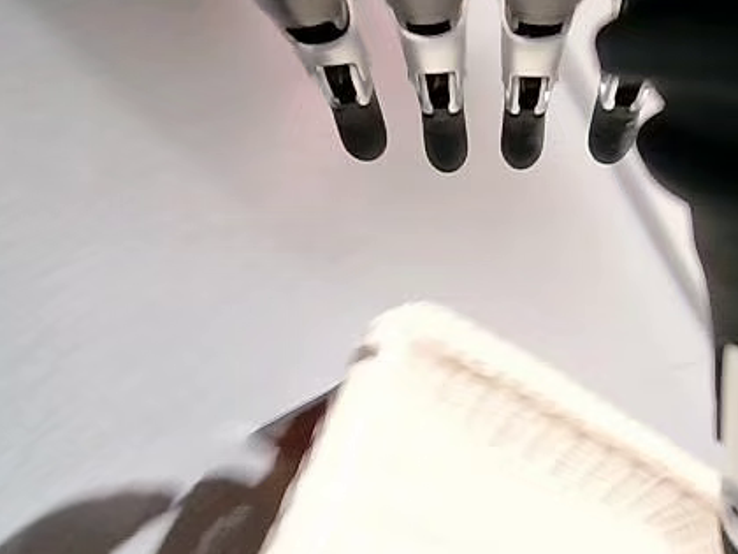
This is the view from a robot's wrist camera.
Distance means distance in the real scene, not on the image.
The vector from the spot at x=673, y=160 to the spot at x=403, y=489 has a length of thirty centimetres.
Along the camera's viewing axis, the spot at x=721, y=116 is six centimetres out.
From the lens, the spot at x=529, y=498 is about thirty-six centimetres away.
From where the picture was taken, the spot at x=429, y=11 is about fourteen centimetres away.
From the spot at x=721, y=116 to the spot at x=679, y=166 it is one centimetre.
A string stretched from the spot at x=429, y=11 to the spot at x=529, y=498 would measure thirty-two centimetres.
